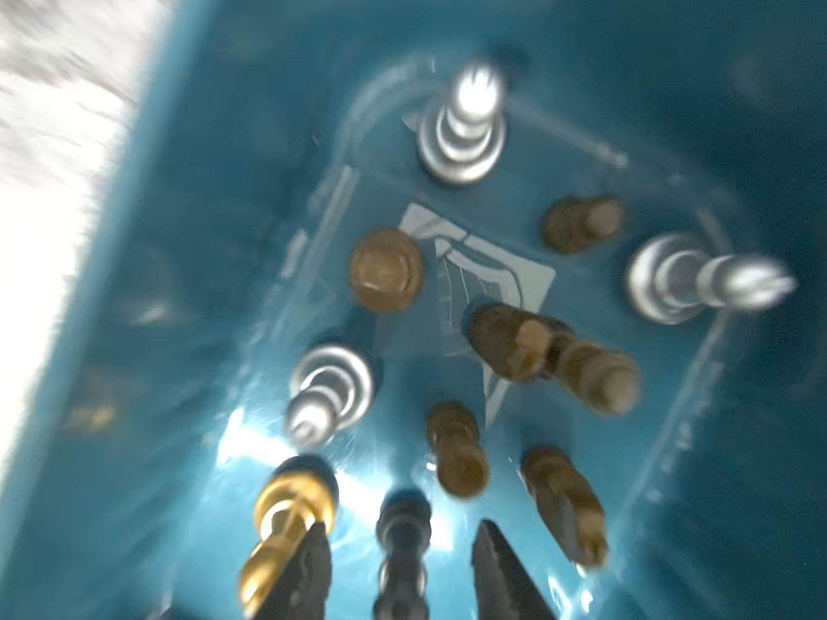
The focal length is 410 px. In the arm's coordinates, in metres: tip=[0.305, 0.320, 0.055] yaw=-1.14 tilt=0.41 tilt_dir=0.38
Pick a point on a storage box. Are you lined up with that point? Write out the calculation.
Storage box: at (790, 399)
Spot straight below the gripper: (405, 470)
Offset right in the picture ~ 0.108 m
Offset up in the picture ~ 0.027 m
Picture right, in the arm's axes = (cos(yaw), sin(yaw)) = (cos(-1.14), sin(-1.14)) = (0.418, -0.909)
Picture up, in the arm's axes = (-sin(yaw), cos(yaw)) = (0.909, 0.418)
Move = offset right * picture right + offset up * picture up = 0.108 * (0.418, -0.909) + 0.027 * (0.909, 0.418) = (0.070, -0.087) m
Goal = tip + move = (0.305, 0.320) + (0.070, -0.087) = (0.375, 0.233) m
Length of the move = sqrt(0.070**2 + (-0.087)**2) = 0.112 m
Lined up (within 0.02 m)? 0.112 >= 0.02, so no
